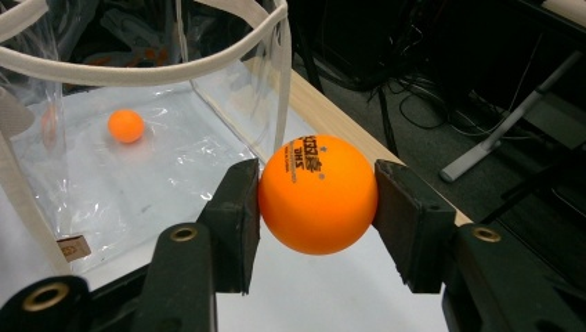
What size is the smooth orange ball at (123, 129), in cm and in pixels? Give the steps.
Physical span ≈ 4.1 cm
Edge pixels: (118, 140), (133, 110)
Span in pixels = √((133 - 118)² + (140 - 110)²) = 34 px
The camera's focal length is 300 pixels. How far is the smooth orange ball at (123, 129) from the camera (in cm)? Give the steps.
Distance = focal length × physical span / span in pixels = 300 × 4.1 / 34 = 36.2 cm
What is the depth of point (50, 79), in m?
0.144
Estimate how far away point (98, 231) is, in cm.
30.6
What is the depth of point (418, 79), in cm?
184.2
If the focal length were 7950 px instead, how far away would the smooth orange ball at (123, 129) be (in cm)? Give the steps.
Distance = focal length × physical span / span in pixels = 7950 × 4.1 / 34 = 958.7 cm
